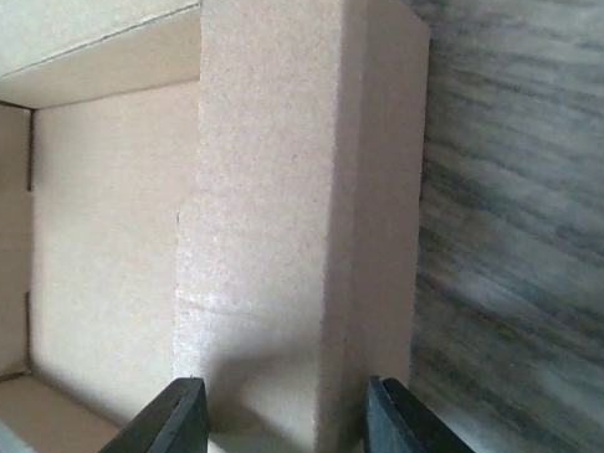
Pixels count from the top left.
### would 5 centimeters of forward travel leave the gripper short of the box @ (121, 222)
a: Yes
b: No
a: Yes

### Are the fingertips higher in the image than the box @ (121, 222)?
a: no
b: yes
a: no

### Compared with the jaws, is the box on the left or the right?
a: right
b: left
b: left

